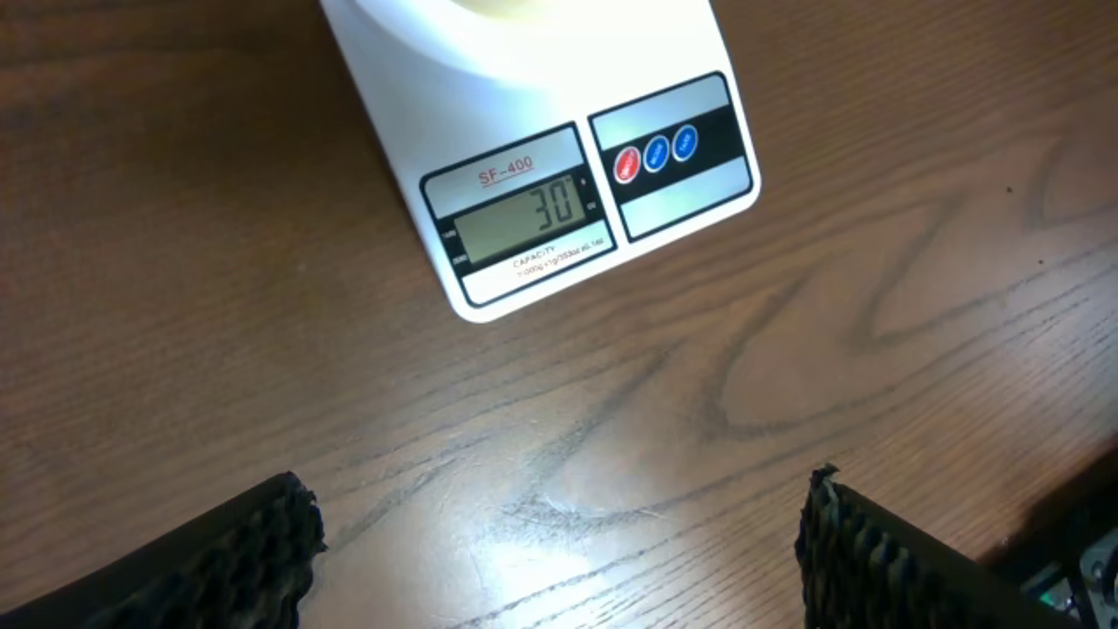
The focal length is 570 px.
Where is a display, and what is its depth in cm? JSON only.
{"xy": [537, 212], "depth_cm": 22.9}
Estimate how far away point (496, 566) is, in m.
0.248
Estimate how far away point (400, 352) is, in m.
0.235
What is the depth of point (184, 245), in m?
0.212
